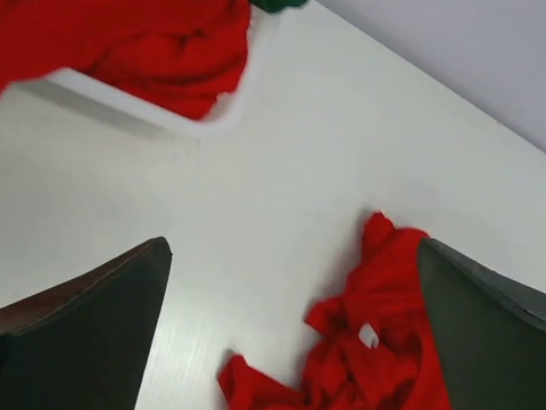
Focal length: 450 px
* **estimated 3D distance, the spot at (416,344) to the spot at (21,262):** 35.5 centimetres
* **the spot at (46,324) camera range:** 8.1 centimetres
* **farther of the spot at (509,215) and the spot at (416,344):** the spot at (509,215)
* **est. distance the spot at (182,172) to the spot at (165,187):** 2.3 centimetres
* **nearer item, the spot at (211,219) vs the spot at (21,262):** the spot at (21,262)
